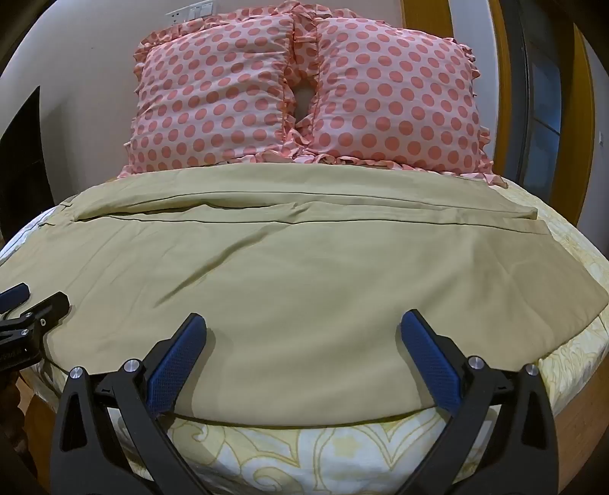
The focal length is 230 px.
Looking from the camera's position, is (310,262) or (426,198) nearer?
(310,262)

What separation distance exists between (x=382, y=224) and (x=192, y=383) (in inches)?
7.19

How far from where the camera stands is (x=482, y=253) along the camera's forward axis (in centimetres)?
14.5

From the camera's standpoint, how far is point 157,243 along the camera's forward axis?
18.2 centimetres

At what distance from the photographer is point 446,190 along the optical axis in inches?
10.86

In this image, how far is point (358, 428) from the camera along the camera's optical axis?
0.073m

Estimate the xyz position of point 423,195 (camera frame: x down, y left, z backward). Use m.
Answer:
(-0.068, -0.150, -0.264)

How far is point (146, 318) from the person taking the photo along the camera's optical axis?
10.9cm

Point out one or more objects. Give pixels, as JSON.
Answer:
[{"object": "yellow floral sheet", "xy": [305, 453]}]

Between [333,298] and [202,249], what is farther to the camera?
[202,249]

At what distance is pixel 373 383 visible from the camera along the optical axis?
0.084 metres

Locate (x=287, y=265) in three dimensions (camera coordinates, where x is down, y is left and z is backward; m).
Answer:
(0.011, 0.011, -0.156)

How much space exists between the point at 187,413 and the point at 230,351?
38 millimetres

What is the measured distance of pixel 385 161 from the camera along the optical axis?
16.23 inches

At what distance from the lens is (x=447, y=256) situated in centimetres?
14.9

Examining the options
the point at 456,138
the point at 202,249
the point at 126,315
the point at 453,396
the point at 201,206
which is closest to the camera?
the point at 453,396

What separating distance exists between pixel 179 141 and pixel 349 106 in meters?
0.365
